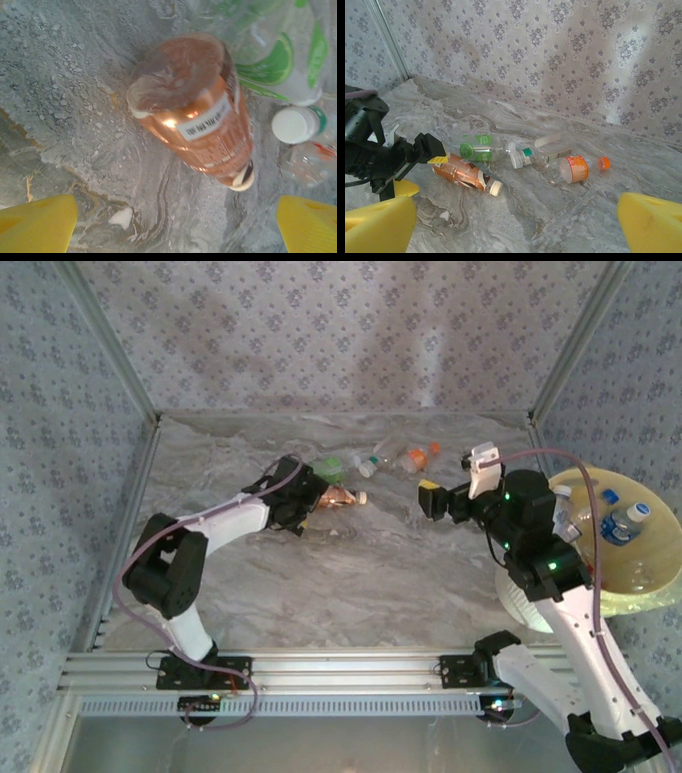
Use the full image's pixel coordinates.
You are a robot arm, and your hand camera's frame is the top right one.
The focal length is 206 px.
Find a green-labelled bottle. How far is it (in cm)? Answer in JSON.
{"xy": [476, 148], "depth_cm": 50.4}
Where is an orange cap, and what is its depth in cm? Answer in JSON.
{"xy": [604, 163], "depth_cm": 48.7}
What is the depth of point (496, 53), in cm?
65.1
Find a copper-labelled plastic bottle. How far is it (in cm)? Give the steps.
Location: (463, 172)
Edge pixels: (463, 186), (473, 164)
Span in the image = √((473 − 463)² + (186 − 164)²) = 24 px
Real span ≈ 5.2 cm
Depth = focal length × real span ÷ span in the image = 206 × 5.2 ÷ 24 = 44.6 cm
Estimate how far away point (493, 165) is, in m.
0.529
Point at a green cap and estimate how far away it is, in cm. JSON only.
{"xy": [527, 152], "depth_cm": 49.3}
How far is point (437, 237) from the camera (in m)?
0.403
